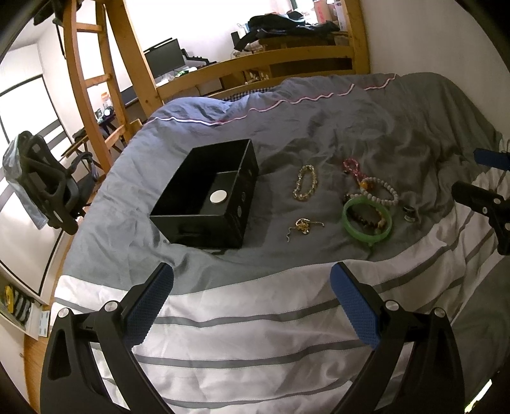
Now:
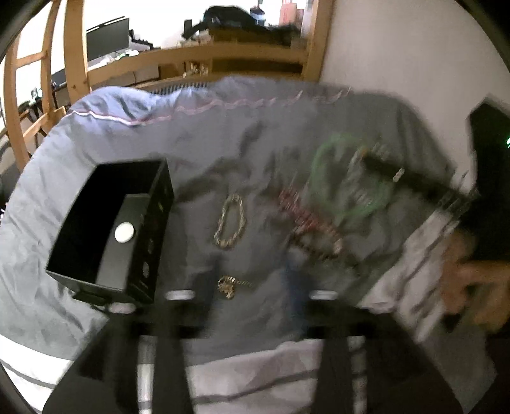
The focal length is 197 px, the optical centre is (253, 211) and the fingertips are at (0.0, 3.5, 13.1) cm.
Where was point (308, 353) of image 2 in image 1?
[369, 267]
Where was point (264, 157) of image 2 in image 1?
[328, 136]
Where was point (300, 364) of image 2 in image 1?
[362, 277]
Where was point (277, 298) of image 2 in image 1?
[345, 233]
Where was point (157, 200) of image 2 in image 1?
[247, 167]
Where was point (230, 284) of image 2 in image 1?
[306, 224]
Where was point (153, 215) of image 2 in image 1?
[244, 177]
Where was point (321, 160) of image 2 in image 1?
[376, 134]
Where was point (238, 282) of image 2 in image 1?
[312, 222]
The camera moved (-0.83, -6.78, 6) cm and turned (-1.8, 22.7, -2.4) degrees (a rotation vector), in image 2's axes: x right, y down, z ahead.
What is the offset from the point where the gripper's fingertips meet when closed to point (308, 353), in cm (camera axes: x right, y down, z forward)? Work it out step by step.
Match in image 1: (369, 267)
Lens distortion: too large to triangulate
Depth by eye ≈ 13.1 cm
Right of the camera ≈ 4.7 cm
Down from the camera ≈ 12.1 cm
Offset = (right, down, depth) - fingertips = (4.7, 12.1, 13.1) - (0.0, 3.5, 13.1) = (4.7, 8.6, 0.0) cm
Between the fingers? no
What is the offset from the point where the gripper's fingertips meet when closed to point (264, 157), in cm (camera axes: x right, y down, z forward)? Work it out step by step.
Match in image 1: (328, 136)
Lens distortion: too large to triangulate
Depth by eye ≈ 32.0 cm
Right of the camera ≈ 1.8 cm
Down from the camera ≈ -9.1 cm
Offset = (right, down, depth) - fingertips = (1.8, -9.1, 32.0) - (0.0, 3.5, 13.1) = (1.8, -12.6, 18.9) cm
Between the fingers? no
